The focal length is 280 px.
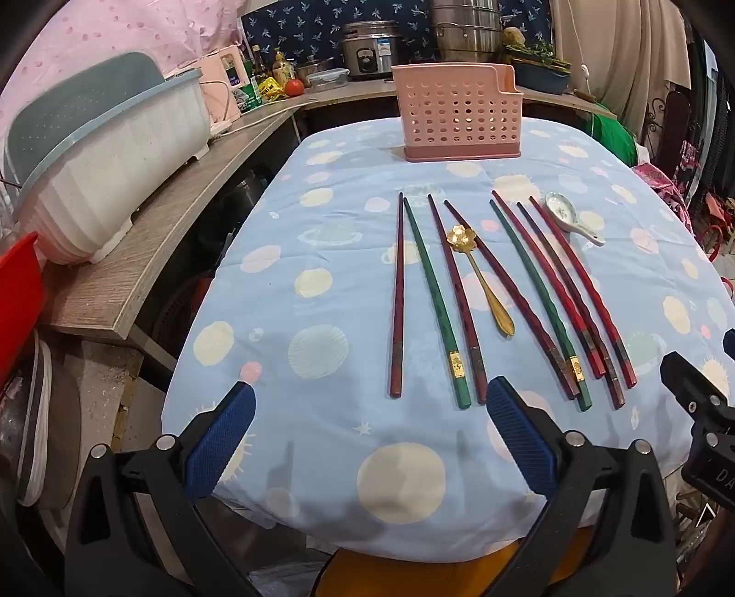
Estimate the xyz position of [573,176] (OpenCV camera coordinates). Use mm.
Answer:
(299, -177, 304)

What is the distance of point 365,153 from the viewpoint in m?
0.428

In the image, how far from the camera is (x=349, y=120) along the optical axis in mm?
814

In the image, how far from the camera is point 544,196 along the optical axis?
0.282 metres

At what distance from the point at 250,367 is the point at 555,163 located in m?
0.483

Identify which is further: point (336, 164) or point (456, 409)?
point (336, 164)

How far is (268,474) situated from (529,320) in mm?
216

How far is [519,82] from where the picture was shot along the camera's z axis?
689 mm

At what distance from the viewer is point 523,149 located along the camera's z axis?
0.372 m

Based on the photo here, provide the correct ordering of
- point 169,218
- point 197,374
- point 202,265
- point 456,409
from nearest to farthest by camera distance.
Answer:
1. point 456,409
2. point 197,374
3. point 169,218
4. point 202,265

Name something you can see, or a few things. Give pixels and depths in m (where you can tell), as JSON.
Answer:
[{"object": "pink perforated holder", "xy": [460, 117], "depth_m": 0.318}, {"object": "gold spoon", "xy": [477, 275], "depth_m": 0.228}, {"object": "bench", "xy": [321, 449], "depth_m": 0.161}, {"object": "white ceramic spoon", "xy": [569, 218], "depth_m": 0.249}, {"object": "rice cooker", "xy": [369, 51]}, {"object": "dark red chopstick", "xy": [397, 298], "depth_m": 0.226}]

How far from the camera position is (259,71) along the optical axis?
0.804 m

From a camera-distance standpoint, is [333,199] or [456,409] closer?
[456,409]

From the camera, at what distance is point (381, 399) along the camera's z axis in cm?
17.8

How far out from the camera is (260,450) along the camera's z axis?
16.4 cm

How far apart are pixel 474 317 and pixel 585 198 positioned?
258mm

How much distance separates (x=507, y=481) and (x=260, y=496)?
15.6cm

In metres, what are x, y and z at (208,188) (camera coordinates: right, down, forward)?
(-0.210, -0.144, 0.309)
